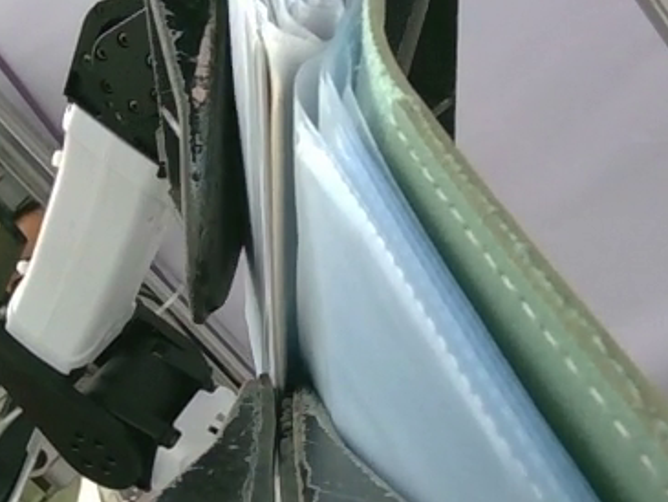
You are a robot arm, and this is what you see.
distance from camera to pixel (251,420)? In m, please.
about 0.116 meters

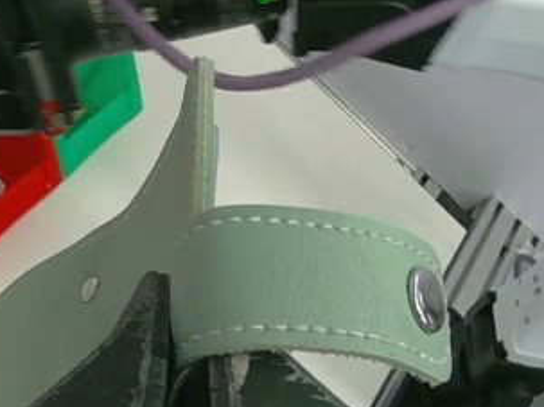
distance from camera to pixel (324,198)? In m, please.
about 0.819 meters

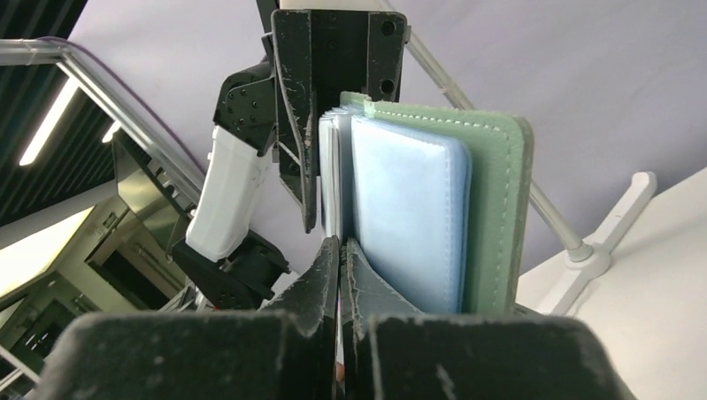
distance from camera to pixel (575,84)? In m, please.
about 0.608 meters

